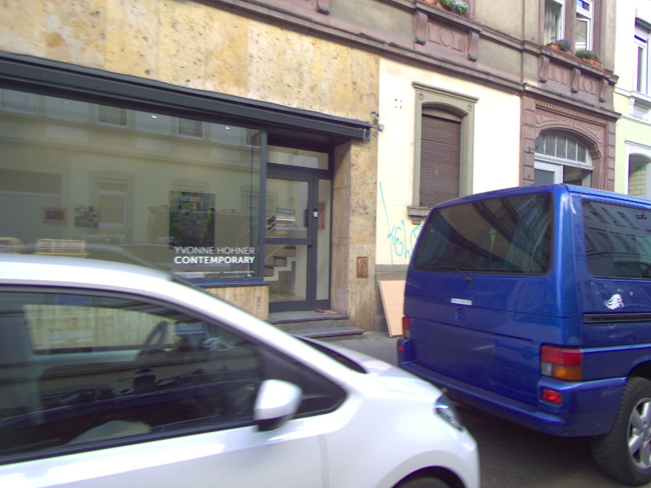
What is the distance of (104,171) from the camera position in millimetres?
9529

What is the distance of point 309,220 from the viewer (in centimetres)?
668

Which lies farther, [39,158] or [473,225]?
[39,158]

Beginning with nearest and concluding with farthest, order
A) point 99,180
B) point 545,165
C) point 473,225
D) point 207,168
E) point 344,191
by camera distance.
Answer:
point 473,225 → point 344,191 → point 545,165 → point 99,180 → point 207,168

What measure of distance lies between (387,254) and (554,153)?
663 centimetres

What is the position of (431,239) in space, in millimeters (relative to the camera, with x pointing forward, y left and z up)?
(3561, -931, 36)

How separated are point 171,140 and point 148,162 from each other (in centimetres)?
75

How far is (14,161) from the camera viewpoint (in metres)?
8.86

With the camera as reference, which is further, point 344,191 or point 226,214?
point 226,214

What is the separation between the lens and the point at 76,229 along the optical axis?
9.35 m

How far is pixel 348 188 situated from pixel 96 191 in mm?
6285

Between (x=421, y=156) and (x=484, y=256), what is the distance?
4.40m

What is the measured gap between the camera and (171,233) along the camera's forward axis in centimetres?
1005

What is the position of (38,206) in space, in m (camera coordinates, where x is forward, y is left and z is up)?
(9.07, 5.96, 0.75)

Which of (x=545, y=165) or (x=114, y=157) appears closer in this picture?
(x=545, y=165)

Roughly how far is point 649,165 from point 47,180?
568 inches

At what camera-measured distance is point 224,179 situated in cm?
1069

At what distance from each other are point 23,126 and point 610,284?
1053 cm

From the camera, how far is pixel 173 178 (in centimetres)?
1015

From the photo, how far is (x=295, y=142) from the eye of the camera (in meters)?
6.52

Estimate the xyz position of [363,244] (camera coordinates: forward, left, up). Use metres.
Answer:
(6.42, -0.60, -0.01)

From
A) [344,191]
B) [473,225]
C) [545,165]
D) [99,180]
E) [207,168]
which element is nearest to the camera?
[473,225]

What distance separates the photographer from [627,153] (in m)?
10.2
